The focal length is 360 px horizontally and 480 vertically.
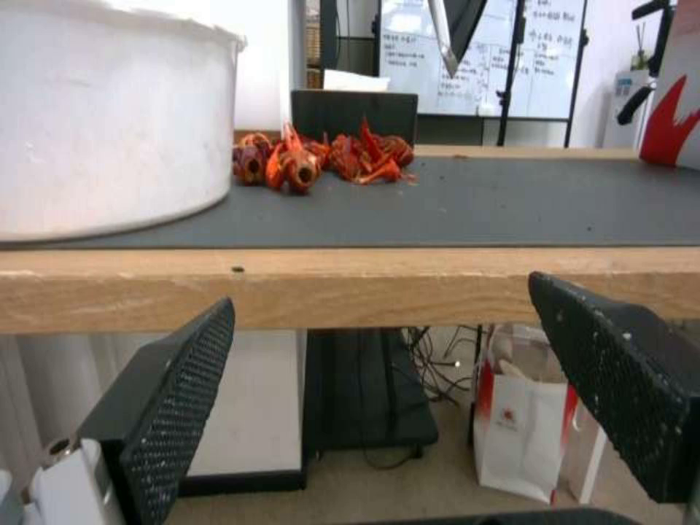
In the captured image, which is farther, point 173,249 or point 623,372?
point 173,249

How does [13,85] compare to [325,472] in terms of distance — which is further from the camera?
[325,472]

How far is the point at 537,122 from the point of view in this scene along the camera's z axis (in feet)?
9.23

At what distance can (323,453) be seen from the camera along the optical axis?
1.15 metres

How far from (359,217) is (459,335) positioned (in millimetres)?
1611

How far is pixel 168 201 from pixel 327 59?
0.77 m

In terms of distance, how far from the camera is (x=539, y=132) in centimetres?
284.8

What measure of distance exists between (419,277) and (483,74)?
106.98 inches

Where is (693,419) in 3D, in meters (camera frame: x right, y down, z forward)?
(0.064, 0.022, 0.065)

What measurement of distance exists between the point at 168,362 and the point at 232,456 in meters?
1.05

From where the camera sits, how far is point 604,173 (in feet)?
1.49

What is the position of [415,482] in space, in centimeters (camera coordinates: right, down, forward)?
(20.1, 50.0, 108.1)

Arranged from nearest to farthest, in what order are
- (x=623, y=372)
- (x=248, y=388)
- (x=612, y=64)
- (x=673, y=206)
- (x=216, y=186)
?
(x=623, y=372)
(x=216, y=186)
(x=673, y=206)
(x=248, y=388)
(x=612, y=64)

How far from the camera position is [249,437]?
99.7 centimetres

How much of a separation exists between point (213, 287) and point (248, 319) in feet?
0.06

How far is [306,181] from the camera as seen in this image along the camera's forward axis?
292 millimetres

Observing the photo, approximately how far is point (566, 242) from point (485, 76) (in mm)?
2651

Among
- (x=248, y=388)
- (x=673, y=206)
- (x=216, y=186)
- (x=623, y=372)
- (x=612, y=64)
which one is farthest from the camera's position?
(x=612, y=64)

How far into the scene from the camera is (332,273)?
16.1 cm

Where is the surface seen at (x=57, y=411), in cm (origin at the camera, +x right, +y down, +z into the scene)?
(-76.4, 28.8, 91.1)

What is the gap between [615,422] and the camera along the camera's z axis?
3.25 inches

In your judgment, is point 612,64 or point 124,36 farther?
point 612,64

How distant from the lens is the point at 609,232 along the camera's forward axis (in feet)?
0.74
